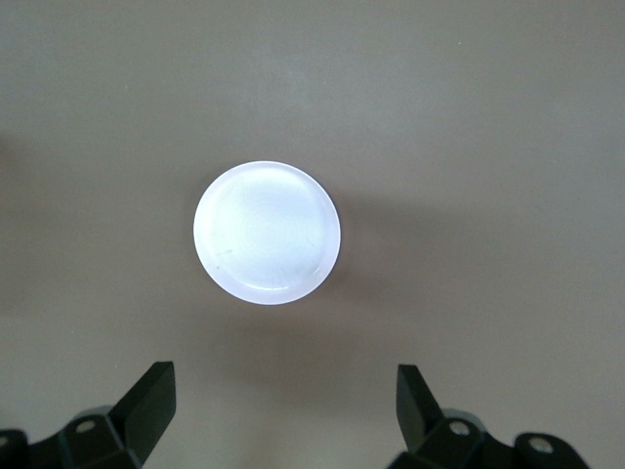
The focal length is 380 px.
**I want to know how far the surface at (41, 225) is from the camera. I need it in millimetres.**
506 millimetres

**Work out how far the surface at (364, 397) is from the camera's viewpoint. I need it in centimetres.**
55.2 centimetres

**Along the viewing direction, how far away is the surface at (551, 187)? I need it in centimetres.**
46.7 centimetres

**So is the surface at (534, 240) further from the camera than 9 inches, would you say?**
yes

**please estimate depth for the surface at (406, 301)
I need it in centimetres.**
51.2 centimetres

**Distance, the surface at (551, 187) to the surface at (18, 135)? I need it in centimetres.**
67.6 centimetres

